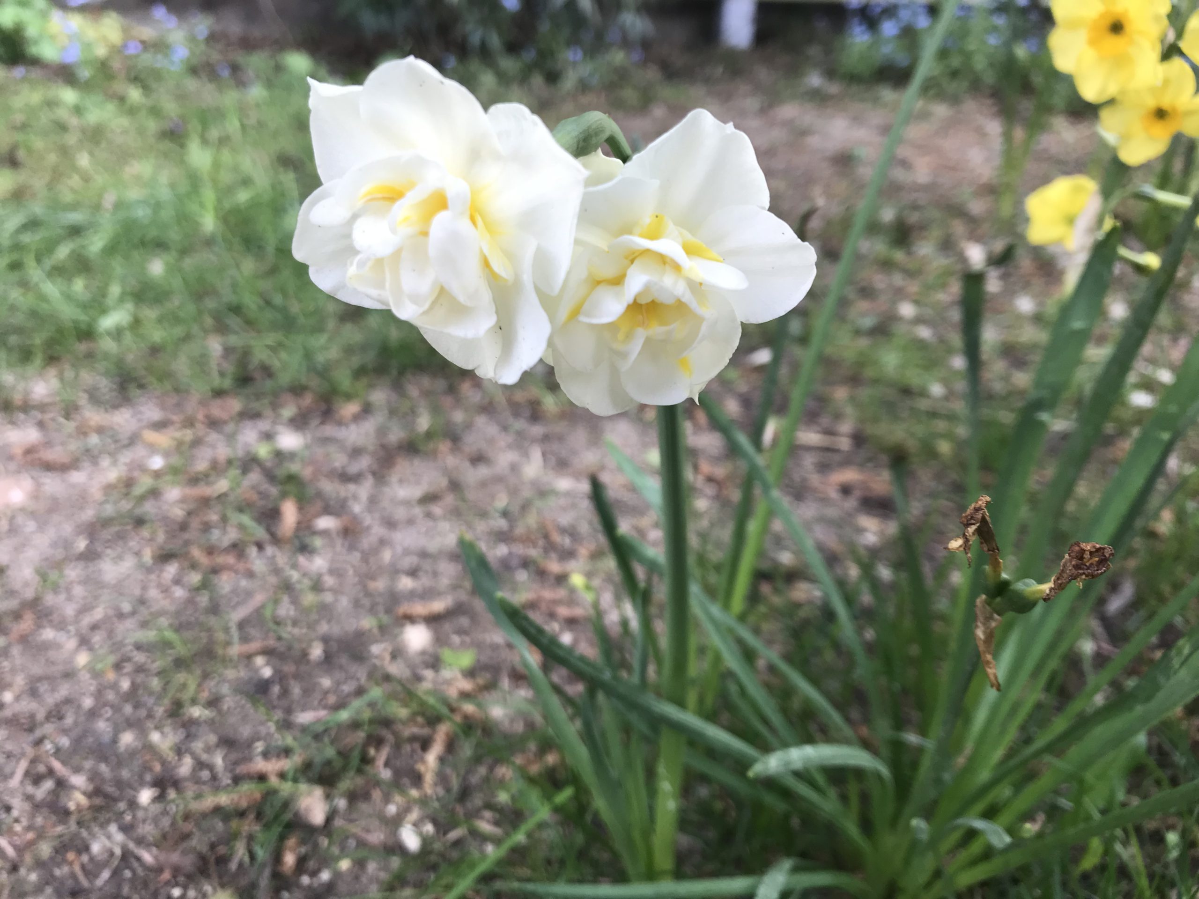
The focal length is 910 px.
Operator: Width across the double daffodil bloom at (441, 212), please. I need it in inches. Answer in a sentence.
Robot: Edge to edge, the double daffodil bloom at (441, 212) spans 1.9 inches.
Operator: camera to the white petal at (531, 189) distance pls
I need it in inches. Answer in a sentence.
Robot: The distance from the camera to the white petal at (531, 189) is 4.9 inches.
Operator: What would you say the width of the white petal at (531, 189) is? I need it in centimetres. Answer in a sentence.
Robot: From the image, the width of the white petal at (531, 189) is estimated at 1.6 centimetres.
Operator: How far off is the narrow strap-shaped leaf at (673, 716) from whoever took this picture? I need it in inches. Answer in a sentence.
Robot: The narrow strap-shaped leaf at (673, 716) lies at roughly 7.8 inches from the camera.
